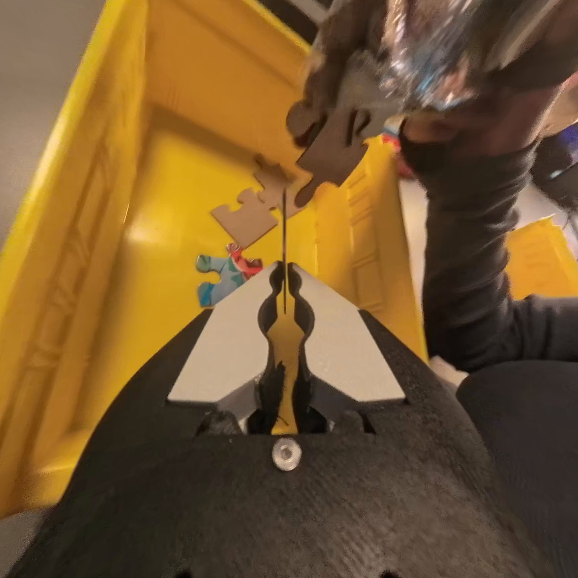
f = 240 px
Which is nearer to us in this shot, point x=276, y=26 or the yellow bin located at x=187, y=94? Answer: point x=276, y=26
What's the depth to point x=399, y=17? Answer: 7 centimetres
Estimate the camera's range to point x=243, y=155. Answer: 26 centimetres
Any idea how far point x=399, y=17 is from the yellow bin located at x=187, y=94? Answer: 21 centimetres
Based on this photo, what's the distance between point x=561, y=373 and point x=353, y=198? Answer: 28 centimetres
depth from camera for point x=188, y=43 Answer: 18 centimetres
What is the Euclidean distance between point x=276, y=26 and point x=188, y=43? Answer: 7 centimetres
Find the difference in distance from the camera, point x=561, y=373 versus point x=313, y=484. Answer: 20 centimetres
